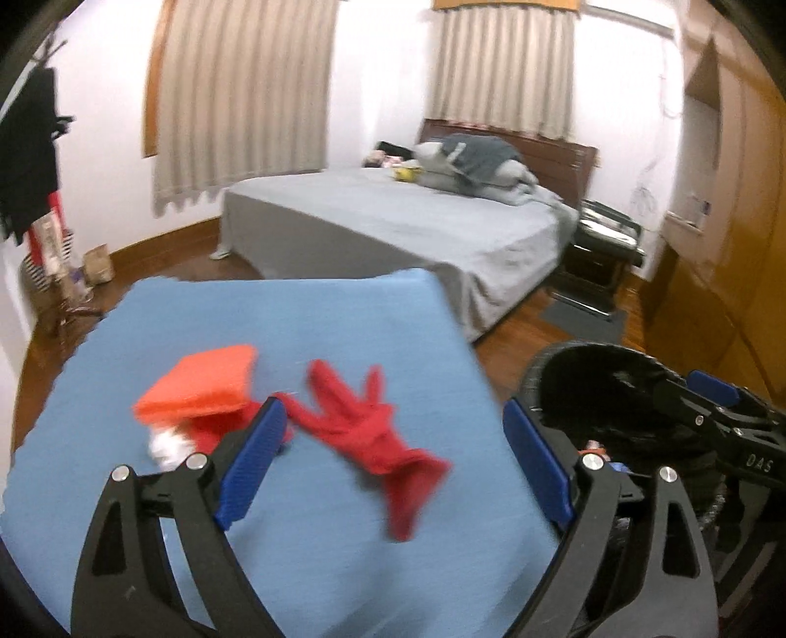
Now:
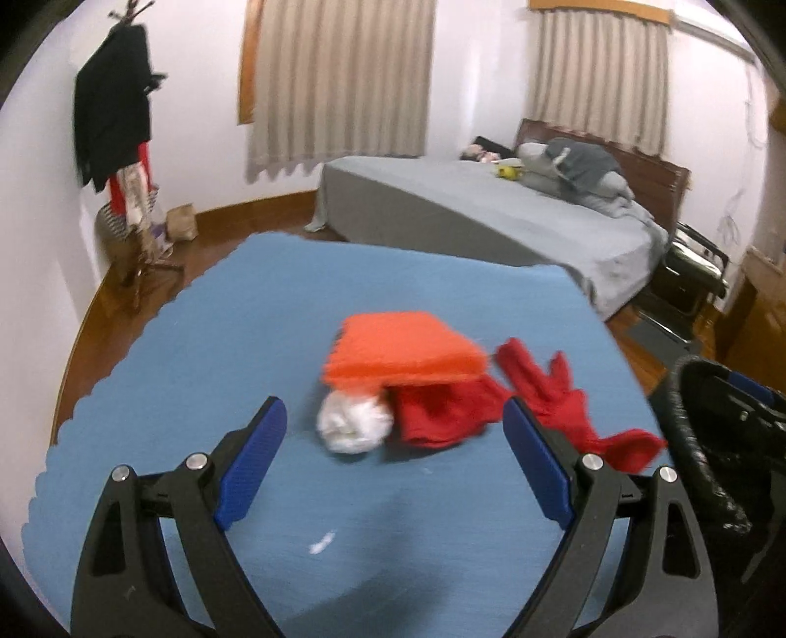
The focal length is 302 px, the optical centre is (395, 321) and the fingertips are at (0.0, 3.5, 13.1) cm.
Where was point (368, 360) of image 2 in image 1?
[156, 399]
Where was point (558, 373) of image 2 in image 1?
[371, 387]
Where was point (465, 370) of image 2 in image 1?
[226, 401]
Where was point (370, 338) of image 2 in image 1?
[172, 377]
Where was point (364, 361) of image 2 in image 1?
[154, 400]
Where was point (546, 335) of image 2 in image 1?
[374, 348]
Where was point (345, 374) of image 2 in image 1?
[145, 411]
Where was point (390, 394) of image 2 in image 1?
[193, 422]
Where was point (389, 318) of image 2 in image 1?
[204, 354]
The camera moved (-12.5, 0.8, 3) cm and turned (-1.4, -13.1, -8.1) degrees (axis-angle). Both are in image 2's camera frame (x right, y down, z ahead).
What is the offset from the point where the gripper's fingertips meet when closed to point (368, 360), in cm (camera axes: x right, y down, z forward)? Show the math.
Same point in image 1: (156, 399)
Lens distortion: too large to triangulate
Estimated depth ≈ 17.5 cm
Right of the camera = (x - centre x) · depth / focal length = (368 - 395) · 17.5 / 302 = -1.6 cm
Down from the camera = (y - centre y) · depth / focal length = (360 - 321) · 17.5 / 302 = 2.3 cm
Offset = (right, down, depth) - fingertips = (-1.6, 2.3, 17.5) - (0.0, 3.5, 13.1) = (-1.6, -1.2, 4.4) cm
Between the fingers? no
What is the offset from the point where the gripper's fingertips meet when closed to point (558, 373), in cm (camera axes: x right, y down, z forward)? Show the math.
Same point in image 1: (371, 387)
Lens distortion: too large to triangulate
Estimated depth ≈ 25.9 cm
Right of the camera ≈ 15.8 cm
Down from the camera ≈ 5.0 cm
Offset = (right, down, depth) - fingertips = (15.8, 5.0, 25.9) - (0.0, 3.5, 13.1) = (15.8, 1.5, 12.8) cm
Between the fingers? no
